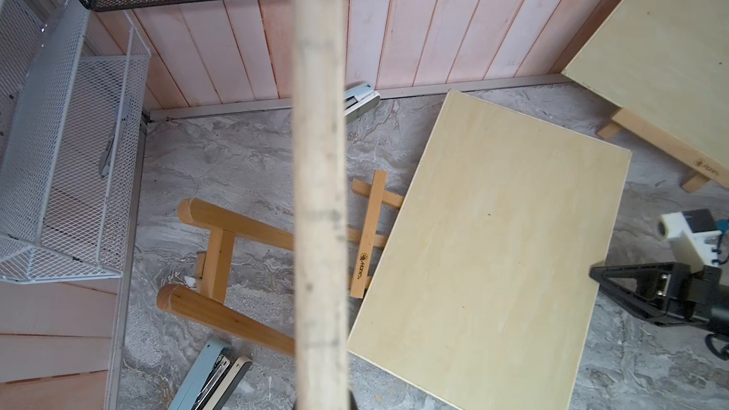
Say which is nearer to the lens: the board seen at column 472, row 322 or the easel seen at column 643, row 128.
The board
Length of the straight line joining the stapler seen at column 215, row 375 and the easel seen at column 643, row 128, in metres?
0.756 m
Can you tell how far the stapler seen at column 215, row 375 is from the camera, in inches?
15.6 in
